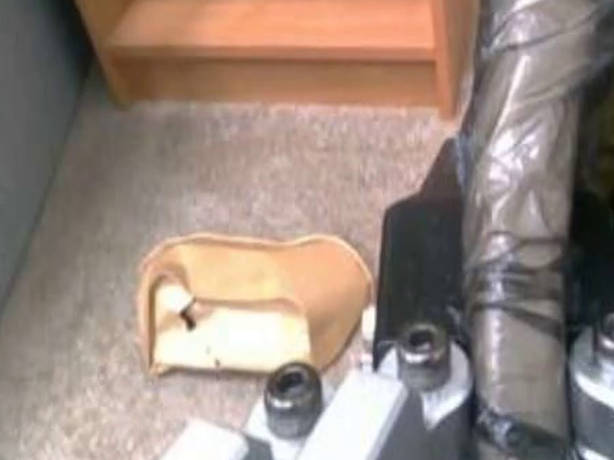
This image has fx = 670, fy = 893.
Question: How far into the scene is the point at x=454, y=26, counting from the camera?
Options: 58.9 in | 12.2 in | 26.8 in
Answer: 26.8 in

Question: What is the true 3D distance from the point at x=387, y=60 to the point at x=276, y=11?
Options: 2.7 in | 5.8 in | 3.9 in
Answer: 5.8 in

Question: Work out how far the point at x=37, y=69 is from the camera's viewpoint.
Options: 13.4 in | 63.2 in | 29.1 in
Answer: 29.1 in

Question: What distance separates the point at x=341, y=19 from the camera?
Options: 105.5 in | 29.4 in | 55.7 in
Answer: 29.4 in

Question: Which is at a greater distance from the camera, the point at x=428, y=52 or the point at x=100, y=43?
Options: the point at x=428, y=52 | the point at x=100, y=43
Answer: the point at x=100, y=43

